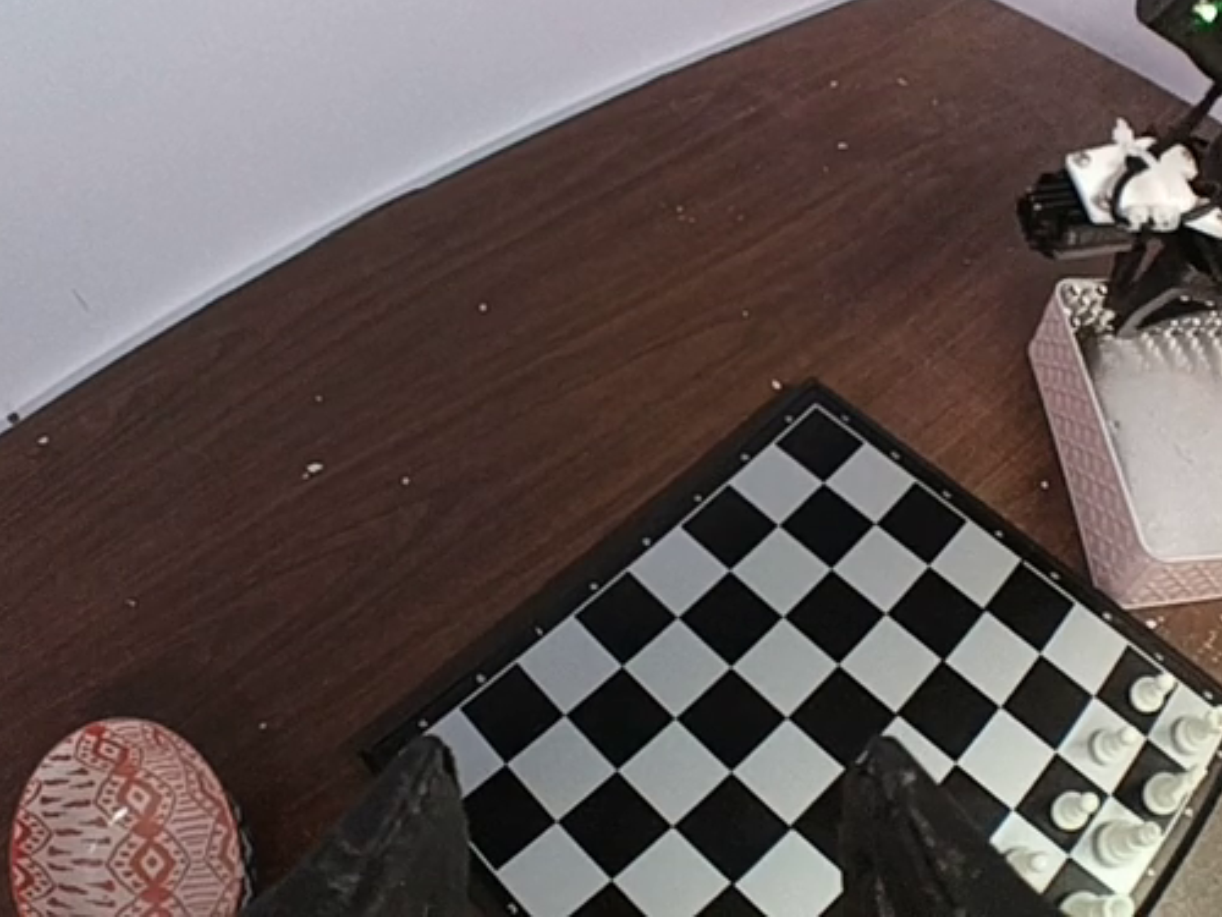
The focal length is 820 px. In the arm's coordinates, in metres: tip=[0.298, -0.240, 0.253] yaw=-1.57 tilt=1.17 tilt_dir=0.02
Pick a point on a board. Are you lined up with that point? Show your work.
Board: at (653, 734)
Spot straight below the gripper: (686, 909)
Offset right in the image ≈ -0.011 m
Offset up in the image ≈ 0.070 m
Image right, in the arm's axes = (cos(yaw), sin(yaw)) = (cos(-1.57), sin(-1.57)) = (0.001, -1.000)
Image up, in the arm's axes = (-sin(yaw), cos(yaw)) = (1.000, 0.001)
Move = offset right × image right + offset up × image up = -0.011 × (0.001, -1.000) + 0.070 × (1.000, 0.001) = (0.070, 0.011) m
New position = tip + move = (0.298, -0.240) + (0.070, 0.011) = (0.368, -0.229) m
Distance to move = √(0.070² + 0.011²) = 0.071 m
Lined up (within 0.02 m)? 0.071 ≥ 0.02, so no
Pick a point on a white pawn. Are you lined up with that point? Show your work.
White pawn: at (1076, 805)
Spot straight below the gripper: (686, 909)
Offset right in the image ≈ 0.157 m
Offset up in the image ≈ 0.022 m
Image right, in the arm's axes = (cos(yaw), sin(yaw)) = (cos(-1.57), sin(-1.57)) = (0.001, -1.000)
Image up, in the arm's axes = (-sin(yaw), cos(yaw)) = (1.000, 0.001)
Move = offset right × image right + offset up × image up = 0.157 × (0.001, -1.000) + 0.022 × (1.000, 0.001) = (0.022, -0.157) m
New position = tip + move = (0.298, -0.240) + (0.022, -0.157) = (0.320, -0.397) m
Distance to move = √(0.022² + (-0.157)²) = 0.159 m
Lined up (within 0.02 m)? 0.159 ≥ 0.02, so no
